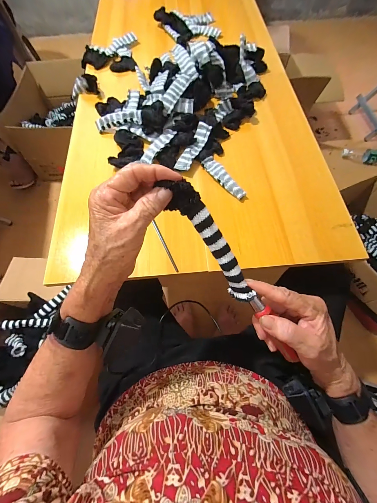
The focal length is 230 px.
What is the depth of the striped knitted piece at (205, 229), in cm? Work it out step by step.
Edge pixels: (162, 180), (253, 299)
Actual span ≈ 16.0 cm
Span in the image = √((253 - 162)² + (299 - 180)²) = 150 px
Distance from the camera = focal length · actual span / span in the image = 230 · 16.0 / 150 = 24.5 cm
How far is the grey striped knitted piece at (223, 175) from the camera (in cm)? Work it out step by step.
Edge pixels: (204, 159), (245, 197)
Actual span ≈ 12.2 cm
Span in the image = √((245 - 204)² + (197 - 159)²) = 56 px
Distance from the camera = focal length · actual span / span in the image = 230 · 12.2 / 56 = 50.1 cm
